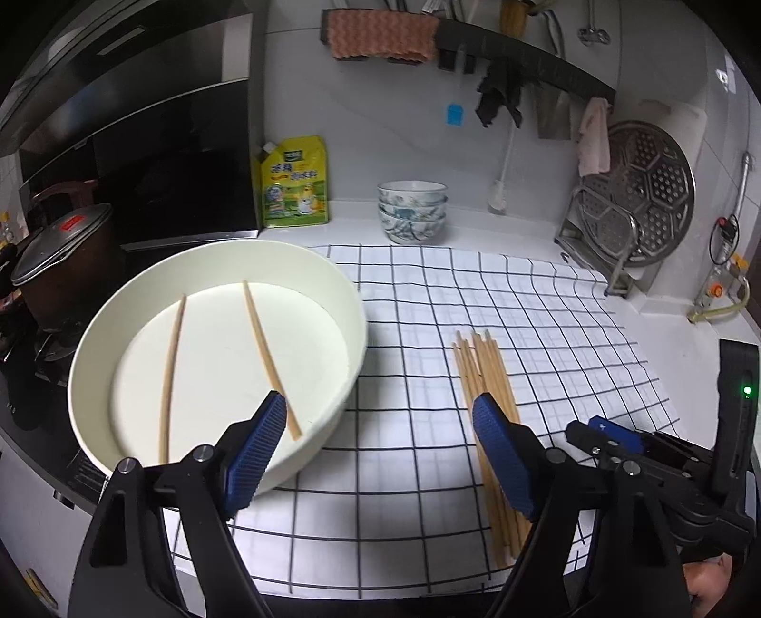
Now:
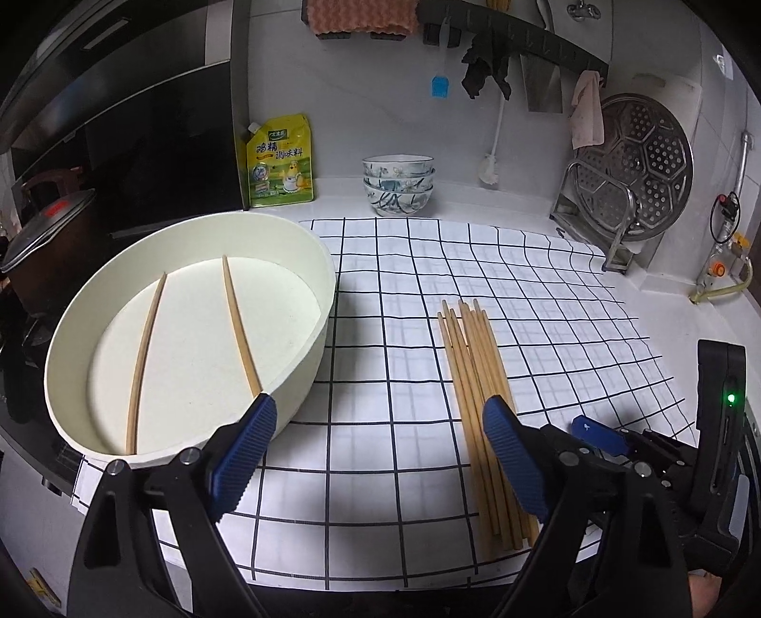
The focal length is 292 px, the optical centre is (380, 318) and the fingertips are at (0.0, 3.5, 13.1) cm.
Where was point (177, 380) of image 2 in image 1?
[207, 406]
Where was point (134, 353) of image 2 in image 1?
[160, 375]
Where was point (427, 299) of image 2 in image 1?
[442, 330]
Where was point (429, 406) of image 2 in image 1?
[447, 431]
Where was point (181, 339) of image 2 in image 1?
[208, 364]
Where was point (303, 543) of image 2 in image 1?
[337, 558]
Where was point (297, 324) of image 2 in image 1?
[323, 354]
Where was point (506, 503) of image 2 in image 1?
[515, 517]
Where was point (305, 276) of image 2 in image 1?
[326, 305]
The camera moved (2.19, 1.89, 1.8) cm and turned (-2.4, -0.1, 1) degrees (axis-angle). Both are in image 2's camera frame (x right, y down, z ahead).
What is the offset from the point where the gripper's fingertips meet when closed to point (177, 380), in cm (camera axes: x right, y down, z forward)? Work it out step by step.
In image 1: (207, 406)
Lens distortion: too large to triangulate
Depth ≈ 19.6 cm
Right of the camera ≈ -16.9 cm
Down from the camera ≈ 5.1 cm
Offset = (right, down, depth) - fingertips = (-16.9, 5.1, 19.6) - (0.0, 3.5, 13.1) = (-16.9, 1.6, 6.5) cm
Would closing now pinch that exact spot? no
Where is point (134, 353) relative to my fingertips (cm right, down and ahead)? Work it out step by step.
In image 1: (160, 375)
Lens distortion: too large to triangulate
Depth ≈ 20.7 cm
Right of the camera ≈ -23.8 cm
Down from the camera ≈ 3.4 cm
Offset = (right, down, depth) - fingertips = (-23.8, 3.4, 20.7) - (0.0, 3.5, 13.1) = (-23.8, -0.1, 7.6) cm
Would closing now pinch that exact spot? no
